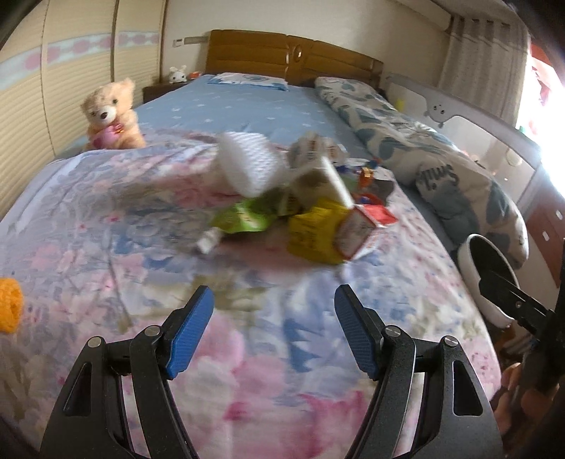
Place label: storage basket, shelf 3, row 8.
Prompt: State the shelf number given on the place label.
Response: Shelf 3

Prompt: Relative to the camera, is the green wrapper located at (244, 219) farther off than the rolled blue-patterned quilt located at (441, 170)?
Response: no

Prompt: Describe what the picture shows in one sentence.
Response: Black gripper jaws point towards a pile of assorted items on a floral-covered bed, with a teddy bear on the left and a wooden headboard at the back.

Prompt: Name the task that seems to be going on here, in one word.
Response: Tidying

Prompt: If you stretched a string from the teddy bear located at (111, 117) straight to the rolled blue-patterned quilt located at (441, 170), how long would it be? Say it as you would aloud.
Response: eighty centimetres

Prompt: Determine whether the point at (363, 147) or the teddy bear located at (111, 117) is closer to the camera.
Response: the teddy bear located at (111, 117)

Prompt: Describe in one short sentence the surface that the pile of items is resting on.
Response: The items are on a bed covered with a floral sheet.

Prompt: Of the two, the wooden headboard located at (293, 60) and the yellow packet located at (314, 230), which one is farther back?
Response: the wooden headboard

